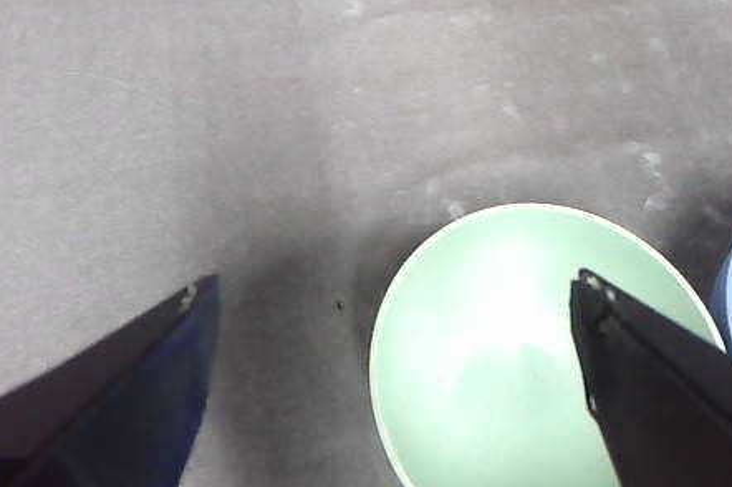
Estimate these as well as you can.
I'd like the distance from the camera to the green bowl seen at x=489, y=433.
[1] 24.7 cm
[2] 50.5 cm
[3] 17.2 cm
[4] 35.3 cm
4

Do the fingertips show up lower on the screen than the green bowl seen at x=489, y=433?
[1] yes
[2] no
2

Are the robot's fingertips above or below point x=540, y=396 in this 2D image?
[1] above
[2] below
1

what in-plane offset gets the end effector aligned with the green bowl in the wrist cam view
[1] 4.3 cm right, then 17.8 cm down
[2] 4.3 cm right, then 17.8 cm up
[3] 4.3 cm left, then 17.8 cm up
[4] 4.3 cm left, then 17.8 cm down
1

